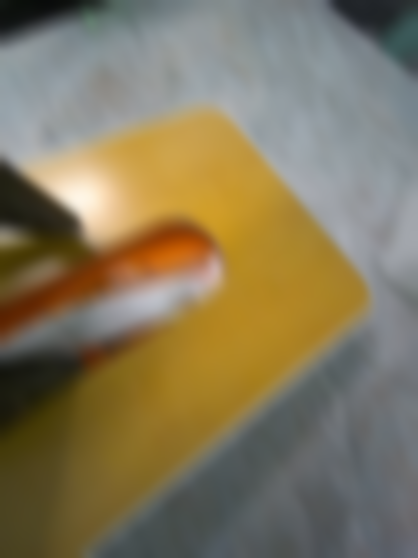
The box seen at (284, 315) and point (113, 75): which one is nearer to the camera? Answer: The box seen at (284, 315).
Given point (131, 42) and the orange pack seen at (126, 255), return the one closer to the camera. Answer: Looks like the orange pack seen at (126, 255).
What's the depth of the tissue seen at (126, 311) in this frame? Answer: Somewhere near 92 mm.
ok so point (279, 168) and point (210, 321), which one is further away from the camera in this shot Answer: That's point (279, 168).
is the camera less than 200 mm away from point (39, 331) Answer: yes
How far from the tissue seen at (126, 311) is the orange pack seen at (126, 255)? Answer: They're about 26 mm apart.
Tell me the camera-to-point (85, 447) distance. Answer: Its depth is about 79 mm.
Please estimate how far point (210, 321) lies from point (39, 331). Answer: Roughly 55 mm in a straight line.
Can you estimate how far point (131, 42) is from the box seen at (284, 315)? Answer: Approximately 316 mm.
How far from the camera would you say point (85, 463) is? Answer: Its depth is about 77 mm.
